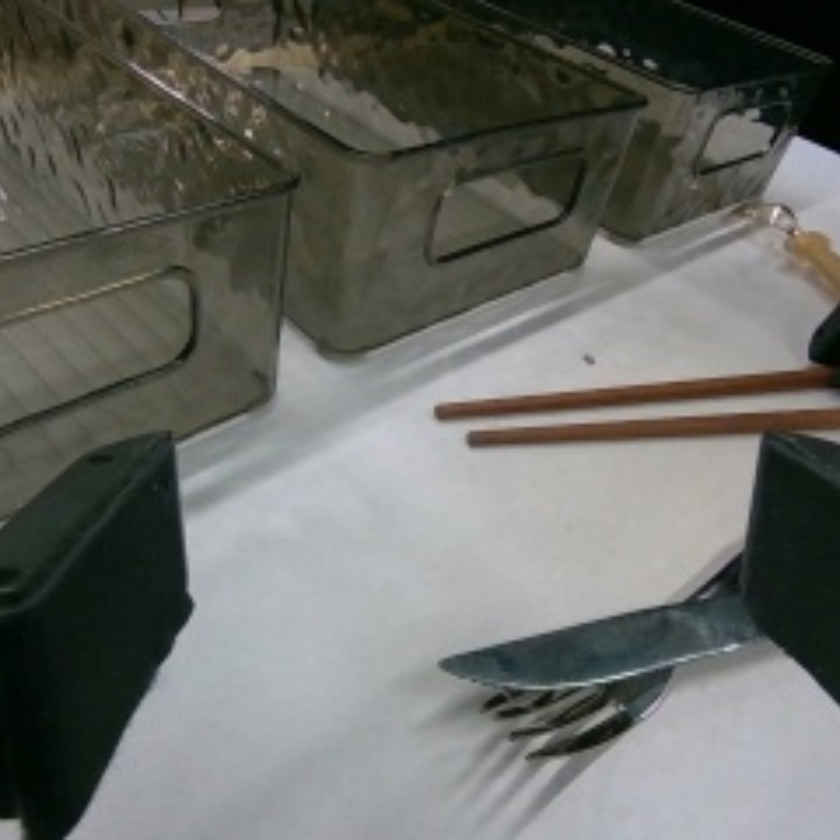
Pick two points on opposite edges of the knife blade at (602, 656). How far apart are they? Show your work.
True span ≈ 1.5 cm
Opposite edges: (594, 621), (608, 682)
Span in the image = √((608 − 594)² + (682 − 621)²) = 63 px
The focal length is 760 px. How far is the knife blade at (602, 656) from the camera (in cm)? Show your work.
Depth = focal length × true span / span in the image = 760 × 1.5 / 63 = 18.1 cm
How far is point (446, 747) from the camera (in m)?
0.172
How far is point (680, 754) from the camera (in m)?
0.179
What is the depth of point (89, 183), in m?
0.294
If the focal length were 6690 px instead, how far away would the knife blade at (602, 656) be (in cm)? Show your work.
Depth = focal length × true span / span in the image = 6690 × 1.5 / 63 = 159.3 cm
